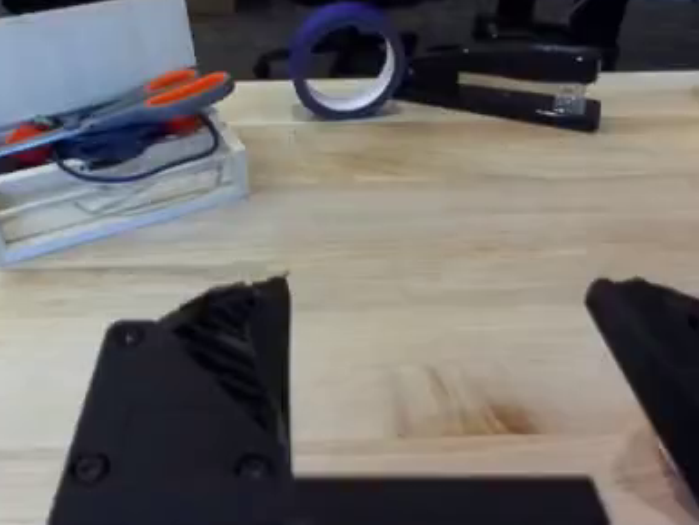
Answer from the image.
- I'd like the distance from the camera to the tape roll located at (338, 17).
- Approximately 53.2 centimeters
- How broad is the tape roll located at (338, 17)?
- Approximately 9.5 centimeters
